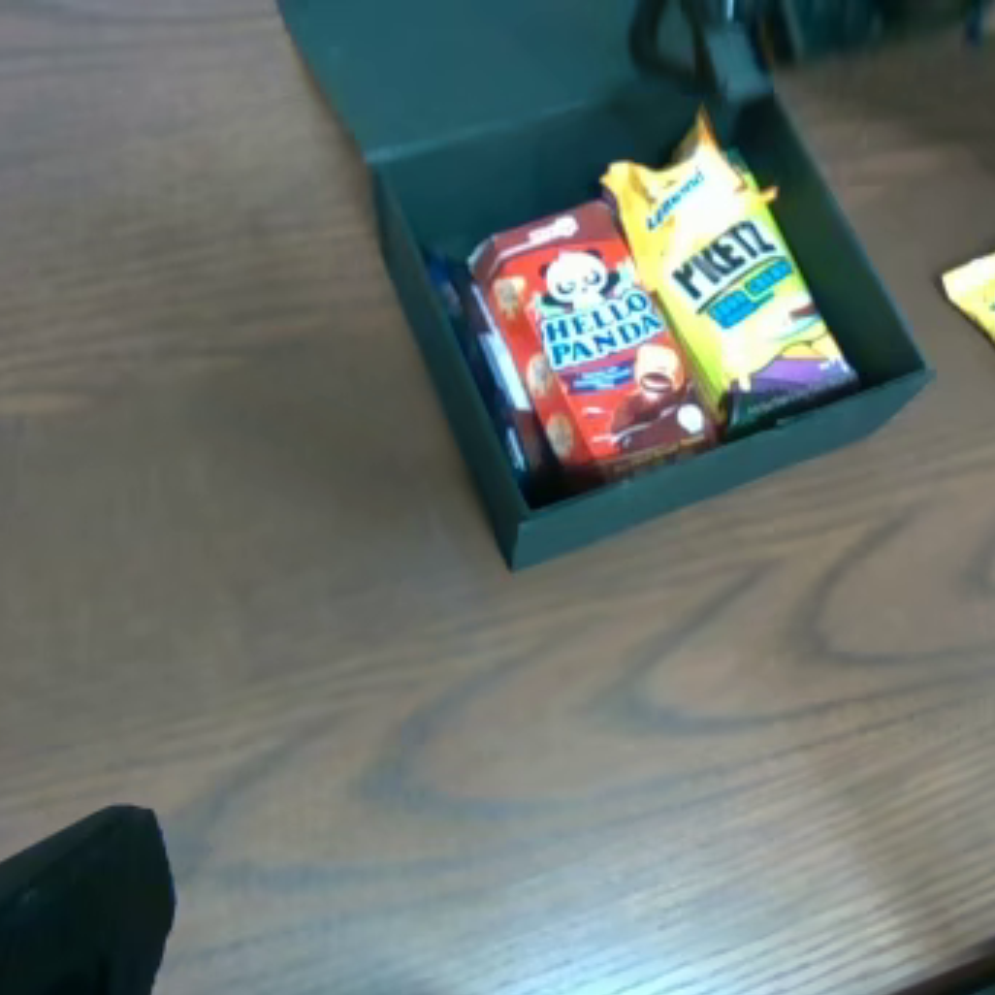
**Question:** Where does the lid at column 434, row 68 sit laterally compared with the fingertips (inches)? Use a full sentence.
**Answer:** Centering the tool tip on the lid at column 434, row 68 calls for a sideways translation of 3.0in to the left.

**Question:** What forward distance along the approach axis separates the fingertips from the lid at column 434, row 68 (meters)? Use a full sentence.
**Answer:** The fingertips would draw even with the lid at column 434, row 68 after a forward move of 0.431m.

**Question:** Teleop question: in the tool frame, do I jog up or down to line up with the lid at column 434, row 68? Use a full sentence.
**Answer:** For pointing at the lid at column 434, row 68, the required vertical shift in the gripper frame is up.

